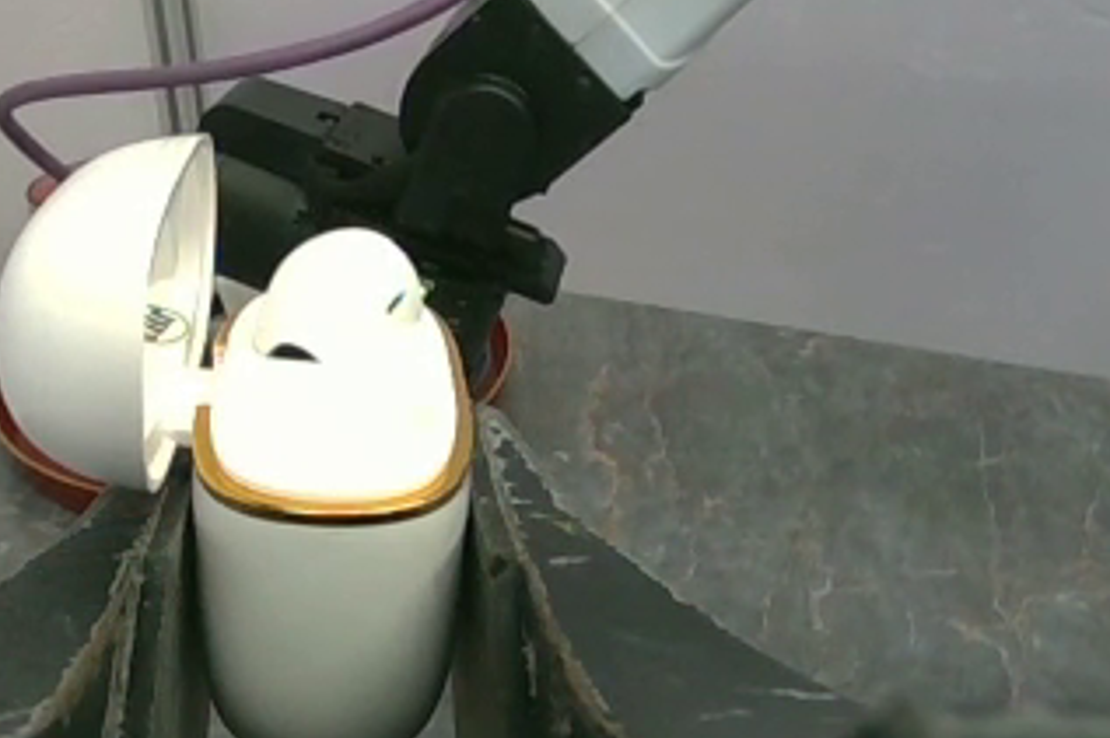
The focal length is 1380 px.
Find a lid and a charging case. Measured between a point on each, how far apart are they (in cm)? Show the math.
Lid: pixel (106, 281), depth ≈ 12.0 cm
Charging case: pixel (323, 414), depth ≈ 11.1 cm
Difference across the image ≈ 2.2 cm
Depth difference = 12.0 − 11.1 = 0.9 cm
Distance = √(difference across the image² + depth difference²) = √(2.2² + 0.9²) = 2.4 cm
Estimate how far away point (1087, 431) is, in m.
0.695
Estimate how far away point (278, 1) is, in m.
0.986
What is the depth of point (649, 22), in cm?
41.0
